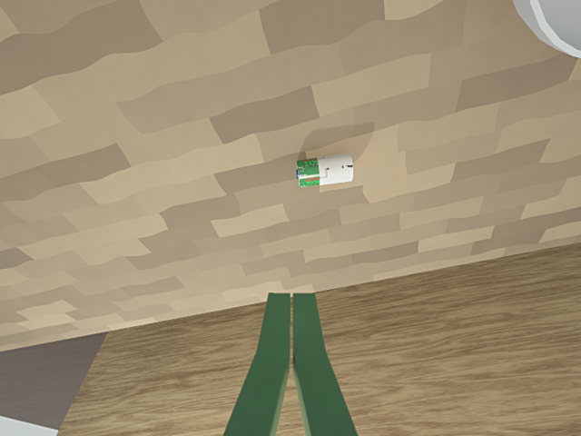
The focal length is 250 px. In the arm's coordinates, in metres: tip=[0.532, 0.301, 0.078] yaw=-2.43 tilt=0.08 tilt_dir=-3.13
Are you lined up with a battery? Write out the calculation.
Battery: at (324, 170)
Spot straight below the gripper: (281, 135)
Offset right in the image ≈ 0.038 m
Offset up in the image ≈ -0.023 m
Image right, in the arm's axes = (cos(yaw), sin(yaw)) = (cos(-2.43), sin(-2.43)) = (-0.757, -0.653)
Image up, in the arm's axes = (-sin(yaw), cos(yaw)) = (0.653, -0.757)
Move = offset right × image right + offset up × image up = 0.038 × (-0.757, -0.653) + (-0.023) × (0.653, -0.757) = (-0.044, -0.007) m
Target = tip + move = (0.532, 0.301) + (-0.044, -0.007) = (0.488, 0.294) m
Distance to move = √((-0.044)² + (-0.007)²) = 0.045 m
Lined up (within 0.02 m)? 0.045 ≥ 0.02, so no
